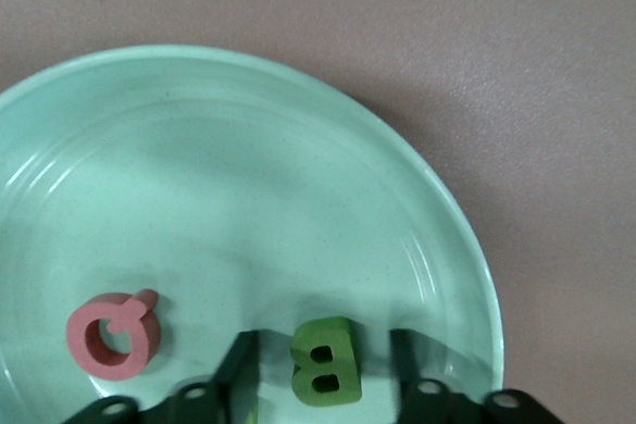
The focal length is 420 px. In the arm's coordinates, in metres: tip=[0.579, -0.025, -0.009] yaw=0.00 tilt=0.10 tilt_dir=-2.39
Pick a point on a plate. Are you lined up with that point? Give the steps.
Plate: pixel (211, 177)
Spot straight below the gripper: (322, 351)
Gap right in the picture ≈ -0.034 m
Gap up in the picture ≈ 0.071 m
Picture right, in the arm's axes = (cos(yaw), sin(yaw)) = (cos(0.00), sin(0.00)) = (1.000, 0.000)
Picture up, in the arm's axes = (-sin(yaw), cos(yaw)) = (0.000, 1.000)
Move = gap right × picture right + gap up × picture up = -0.034 × (1.000, 0.000) + 0.071 × (0.000, 1.000) = (-0.034, 0.071) m
Target = tip + move = (0.579, -0.025) + (-0.034, 0.071) = (0.545, 0.046) m
Length of the move = √((-0.034)² + 0.071²) = 0.079 m
Lined up (within 0.02 m)? 0.079 ≥ 0.02, so no
